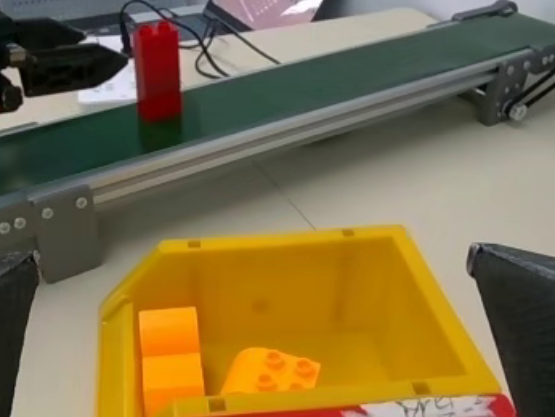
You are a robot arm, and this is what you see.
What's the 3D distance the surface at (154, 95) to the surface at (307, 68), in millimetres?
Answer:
Around 171 mm, point to point.
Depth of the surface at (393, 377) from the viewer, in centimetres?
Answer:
About 35.7 cm.
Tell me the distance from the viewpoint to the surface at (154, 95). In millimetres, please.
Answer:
Roughly 465 mm.
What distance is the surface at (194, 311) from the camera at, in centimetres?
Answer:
Estimated at 32.9 cm.
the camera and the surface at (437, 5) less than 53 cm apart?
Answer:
No.
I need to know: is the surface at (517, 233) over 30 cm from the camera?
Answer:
Yes.
